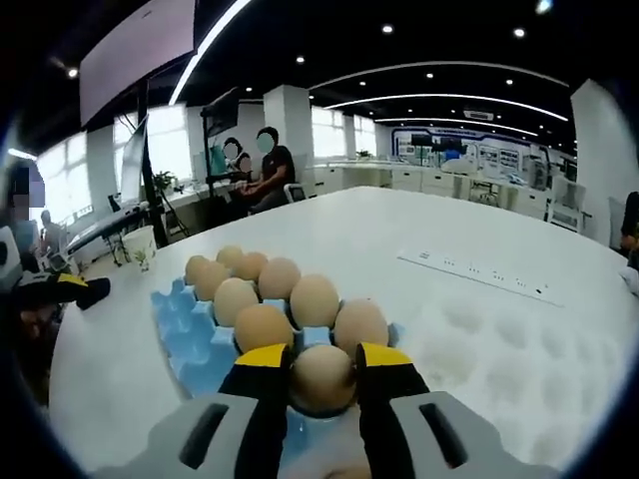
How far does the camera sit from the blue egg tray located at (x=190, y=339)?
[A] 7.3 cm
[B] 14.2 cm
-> [B]
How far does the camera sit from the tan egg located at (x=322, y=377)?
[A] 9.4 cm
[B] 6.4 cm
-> [A]
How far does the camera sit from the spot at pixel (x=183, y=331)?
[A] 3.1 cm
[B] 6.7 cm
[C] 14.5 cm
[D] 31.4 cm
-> [C]
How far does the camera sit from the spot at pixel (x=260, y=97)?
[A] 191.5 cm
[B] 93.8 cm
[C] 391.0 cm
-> [C]
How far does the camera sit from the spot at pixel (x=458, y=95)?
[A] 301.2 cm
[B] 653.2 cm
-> [A]
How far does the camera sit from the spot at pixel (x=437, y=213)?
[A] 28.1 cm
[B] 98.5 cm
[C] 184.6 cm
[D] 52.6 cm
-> [D]
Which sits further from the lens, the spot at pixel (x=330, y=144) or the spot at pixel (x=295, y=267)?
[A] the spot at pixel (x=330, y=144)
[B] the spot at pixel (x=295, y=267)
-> [A]
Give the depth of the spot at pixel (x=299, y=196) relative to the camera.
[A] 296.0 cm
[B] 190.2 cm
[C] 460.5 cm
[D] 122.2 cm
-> [B]
